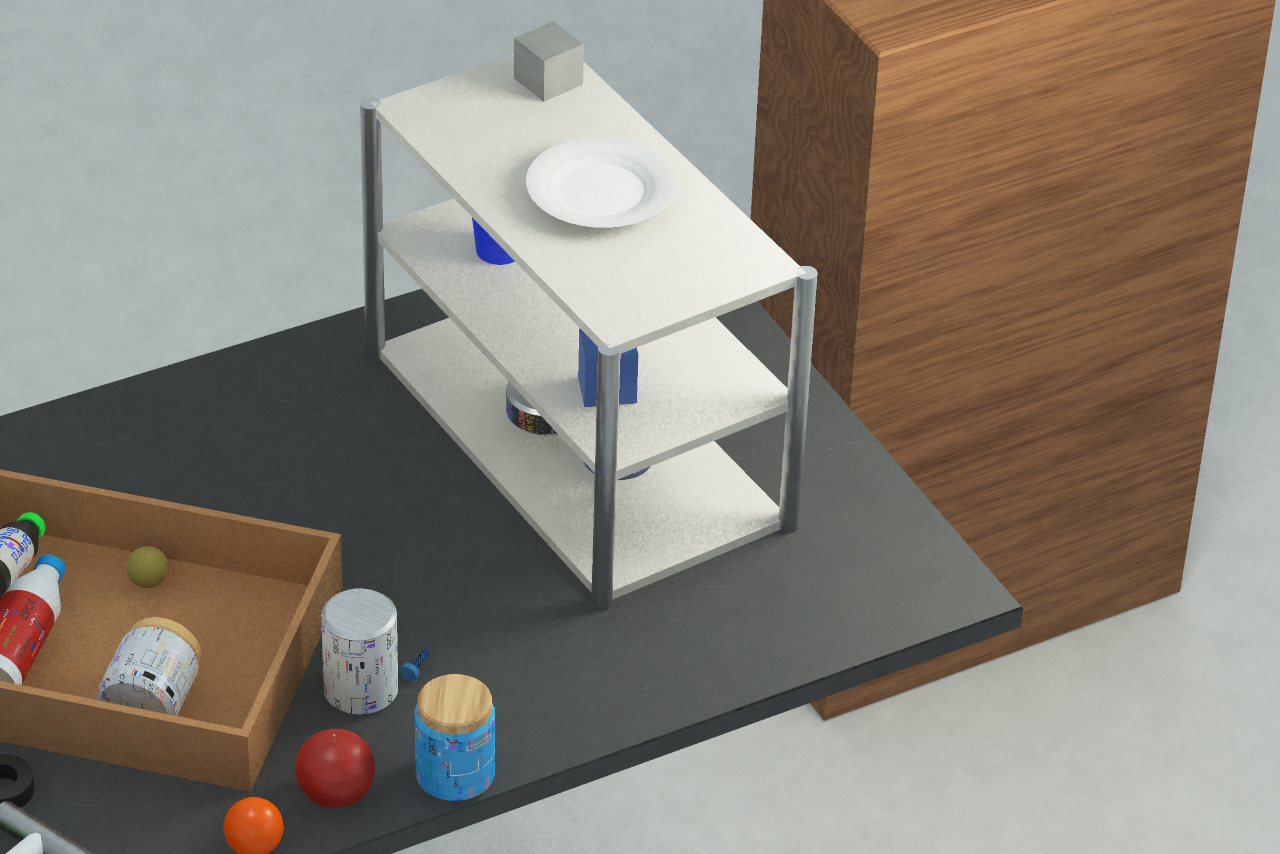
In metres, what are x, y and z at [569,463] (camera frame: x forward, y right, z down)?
(4.147, -0.075, 0.039)

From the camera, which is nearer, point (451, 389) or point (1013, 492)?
point (451, 389)

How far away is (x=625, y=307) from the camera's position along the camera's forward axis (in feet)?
12.559

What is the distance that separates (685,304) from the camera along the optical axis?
12.580 ft

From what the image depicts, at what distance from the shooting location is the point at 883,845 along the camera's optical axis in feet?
16.002

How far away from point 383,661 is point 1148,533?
5.232 ft

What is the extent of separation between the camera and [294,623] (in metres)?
3.858

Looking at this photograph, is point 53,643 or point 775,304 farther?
point 775,304

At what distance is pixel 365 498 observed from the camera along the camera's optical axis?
161.96 inches

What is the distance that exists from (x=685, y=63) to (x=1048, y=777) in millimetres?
1613

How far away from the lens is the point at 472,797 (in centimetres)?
378.0

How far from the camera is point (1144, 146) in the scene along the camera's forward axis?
4.661 metres

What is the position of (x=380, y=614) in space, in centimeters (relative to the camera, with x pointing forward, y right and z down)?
(382.1, -25.4, 18.4)

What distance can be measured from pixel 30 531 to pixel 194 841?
409mm

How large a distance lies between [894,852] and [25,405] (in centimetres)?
143.8

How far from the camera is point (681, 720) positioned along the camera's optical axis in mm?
3877

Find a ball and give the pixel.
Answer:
(253, 826)

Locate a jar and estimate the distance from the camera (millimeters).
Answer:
(152,667), 3796 millimeters
